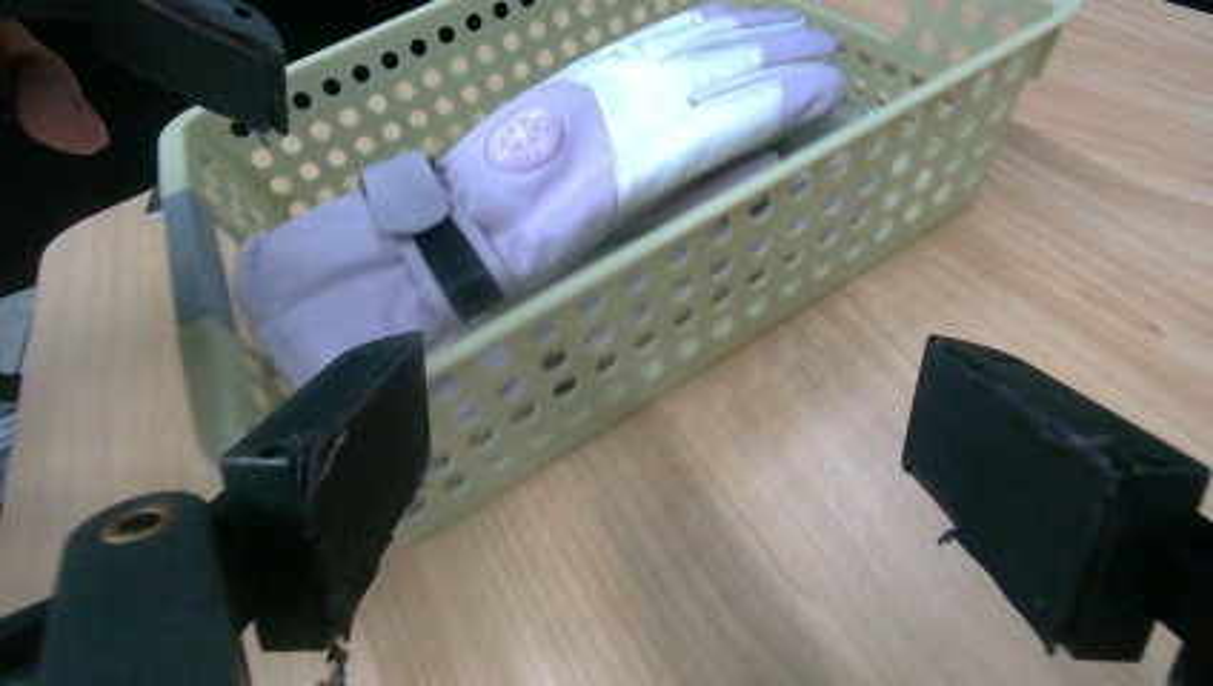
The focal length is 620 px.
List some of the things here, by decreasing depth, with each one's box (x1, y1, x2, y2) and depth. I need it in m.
- purple white glove: [237, 3, 844, 383], 0.200 m
- green plastic basket: [160, 0, 1079, 540], 0.183 m

